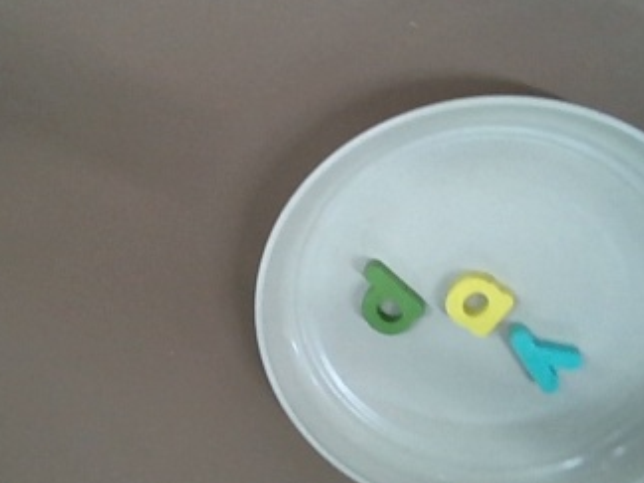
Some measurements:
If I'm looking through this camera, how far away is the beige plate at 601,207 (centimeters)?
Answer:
Depth: 31.6 cm.
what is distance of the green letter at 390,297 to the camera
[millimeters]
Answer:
It's roughly 340 mm from the lens.
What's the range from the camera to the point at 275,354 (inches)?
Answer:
The camera is 13.7 in from the point at 275,354.
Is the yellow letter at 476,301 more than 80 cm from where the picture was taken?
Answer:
no
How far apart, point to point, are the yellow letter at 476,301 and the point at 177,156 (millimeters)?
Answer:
roughly 146 mm
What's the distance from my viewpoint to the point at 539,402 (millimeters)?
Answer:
Estimated at 356 mm.
